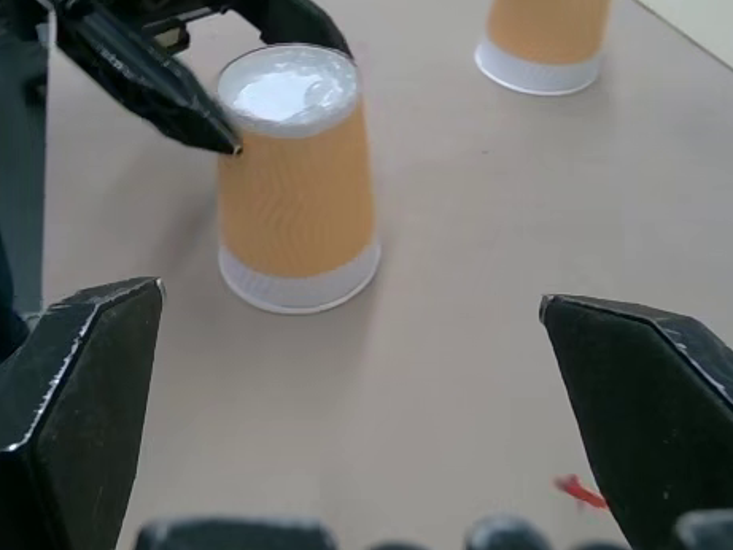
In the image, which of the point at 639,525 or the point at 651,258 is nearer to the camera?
the point at 639,525

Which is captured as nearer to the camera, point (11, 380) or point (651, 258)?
point (11, 380)

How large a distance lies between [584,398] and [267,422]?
159mm

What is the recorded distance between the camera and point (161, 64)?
0.20 m

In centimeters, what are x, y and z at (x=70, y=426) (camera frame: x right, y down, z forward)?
(-3.1, 1.6, 6.3)

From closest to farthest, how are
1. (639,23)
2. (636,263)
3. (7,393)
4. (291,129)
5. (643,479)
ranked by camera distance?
(7,393), (643,479), (291,129), (636,263), (639,23)

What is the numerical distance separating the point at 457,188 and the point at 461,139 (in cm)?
4.2

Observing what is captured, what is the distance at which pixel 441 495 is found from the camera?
8.43 inches

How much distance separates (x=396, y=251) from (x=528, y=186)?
0.08 meters

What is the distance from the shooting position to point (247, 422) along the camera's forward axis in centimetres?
23.3

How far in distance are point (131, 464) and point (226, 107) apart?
15.6 cm

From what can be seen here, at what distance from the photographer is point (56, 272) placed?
0.913 ft

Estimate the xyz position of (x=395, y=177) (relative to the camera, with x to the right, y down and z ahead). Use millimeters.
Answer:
(14, -51, 328)

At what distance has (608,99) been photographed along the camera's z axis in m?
0.38

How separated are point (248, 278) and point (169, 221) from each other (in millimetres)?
72

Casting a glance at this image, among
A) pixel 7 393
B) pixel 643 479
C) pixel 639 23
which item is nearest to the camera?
pixel 7 393

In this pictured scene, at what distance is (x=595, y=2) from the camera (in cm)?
34.7

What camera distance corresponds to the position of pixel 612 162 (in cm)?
33.8

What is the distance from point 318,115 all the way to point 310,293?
78 millimetres

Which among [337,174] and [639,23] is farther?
[639,23]

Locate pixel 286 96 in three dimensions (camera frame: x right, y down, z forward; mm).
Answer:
(-28, -63, 218)

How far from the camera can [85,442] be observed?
6.6 centimetres

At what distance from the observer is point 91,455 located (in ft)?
0.22
